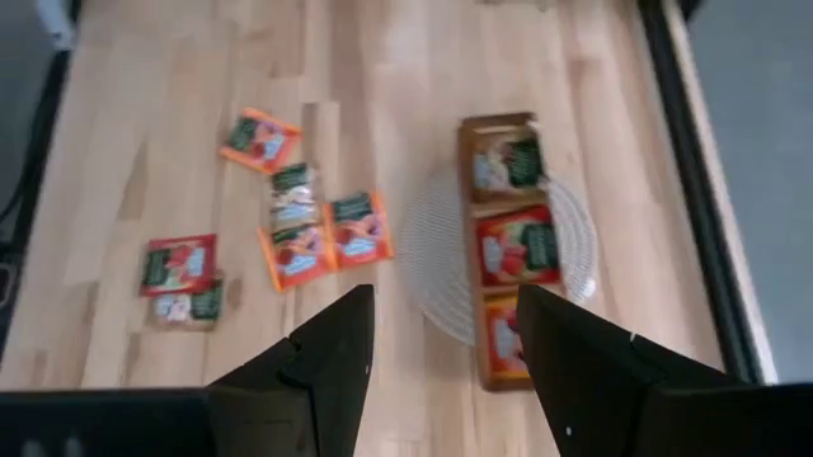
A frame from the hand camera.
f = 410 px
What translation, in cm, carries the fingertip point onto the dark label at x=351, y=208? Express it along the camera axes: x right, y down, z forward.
(-7.8, -4.0, 33.4)

